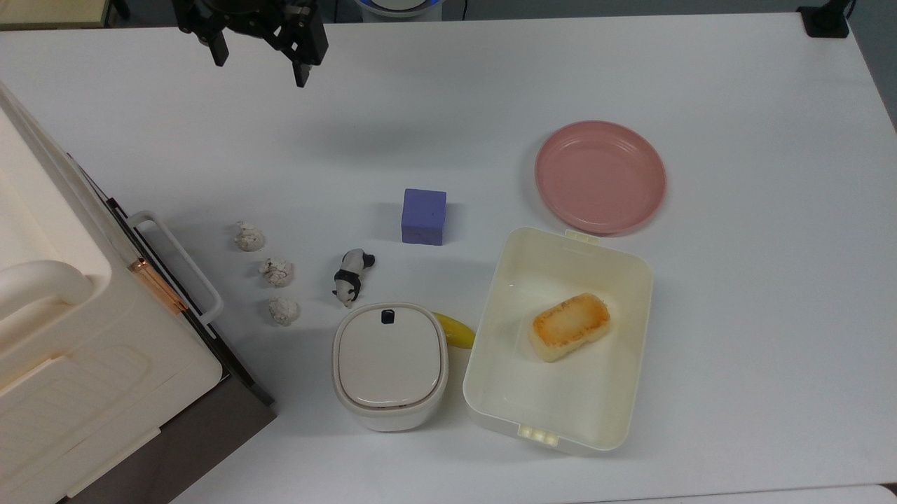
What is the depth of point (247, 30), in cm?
62.5
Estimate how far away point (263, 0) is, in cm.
57.2
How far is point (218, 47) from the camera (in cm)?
67.2
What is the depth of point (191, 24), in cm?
64.2
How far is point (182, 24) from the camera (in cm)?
64.1
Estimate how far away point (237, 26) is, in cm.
62.4
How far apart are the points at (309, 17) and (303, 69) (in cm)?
7.3
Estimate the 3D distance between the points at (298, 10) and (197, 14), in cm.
12.8
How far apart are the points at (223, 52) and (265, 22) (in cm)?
10.3
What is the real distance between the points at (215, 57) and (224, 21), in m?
0.076
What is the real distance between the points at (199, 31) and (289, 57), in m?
0.101
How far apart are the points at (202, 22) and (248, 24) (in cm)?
7.9
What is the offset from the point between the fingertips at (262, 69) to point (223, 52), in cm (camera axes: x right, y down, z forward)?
-4.1, -1.6, -0.8
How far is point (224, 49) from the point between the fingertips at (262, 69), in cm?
4.5
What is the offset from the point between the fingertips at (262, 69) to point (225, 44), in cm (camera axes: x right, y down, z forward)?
-3.8, -2.5, -0.8
